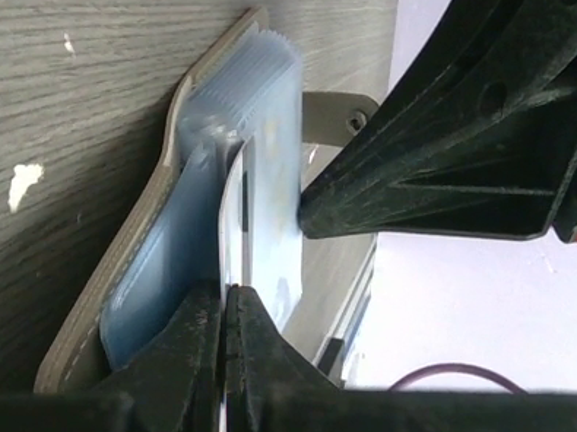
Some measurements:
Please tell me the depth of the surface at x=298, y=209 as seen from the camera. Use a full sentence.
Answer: Relative to the camera, the surface at x=298, y=209 sits at a depth of 216 mm.
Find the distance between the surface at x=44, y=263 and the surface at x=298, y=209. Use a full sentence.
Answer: The estimated distance from the surface at x=298, y=209 to the surface at x=44, y=263 is 112 mm.
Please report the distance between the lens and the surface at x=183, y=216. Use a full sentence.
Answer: The camera sees the surface at x=183, y=216 at a depth of 135 mm.
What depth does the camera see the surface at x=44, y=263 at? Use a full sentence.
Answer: As far as I can tell, the surface at x=44, y=263 is 116 mm from the camera.
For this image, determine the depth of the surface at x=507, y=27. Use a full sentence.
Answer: From where the picture was taken, the surface at x=507, y=27 is about 166 mm away.
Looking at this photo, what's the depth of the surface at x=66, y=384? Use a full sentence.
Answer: The estimated depth of the surface at x=66, y=384 from the camera is 106 mm.
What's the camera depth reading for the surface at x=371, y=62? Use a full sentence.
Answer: The distance from the camera to the surface at x=371, y=62 is 478 mm.
